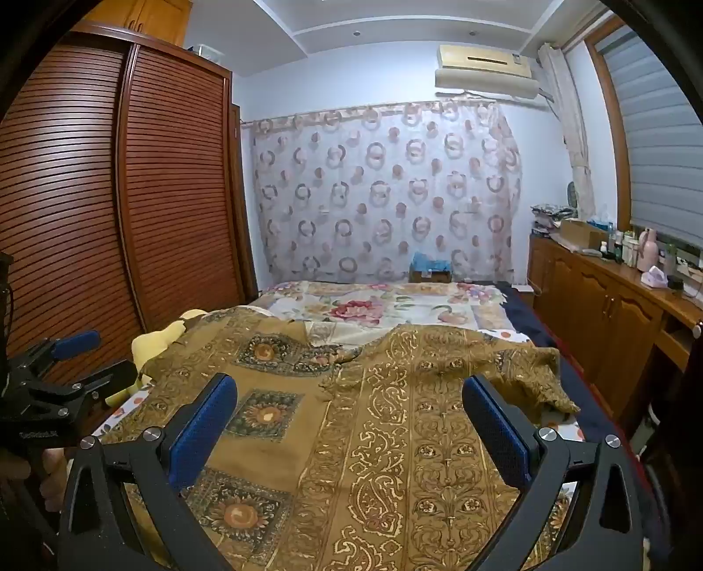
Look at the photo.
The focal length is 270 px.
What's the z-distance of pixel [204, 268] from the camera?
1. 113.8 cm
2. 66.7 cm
1. 113.8 cm
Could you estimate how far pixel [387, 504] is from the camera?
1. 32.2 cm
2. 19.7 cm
2. 19.7 cm
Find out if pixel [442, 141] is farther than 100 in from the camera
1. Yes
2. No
2. No
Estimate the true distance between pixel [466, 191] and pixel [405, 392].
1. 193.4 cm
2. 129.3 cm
1. 193.4 cm
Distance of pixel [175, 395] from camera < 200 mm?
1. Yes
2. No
2. No
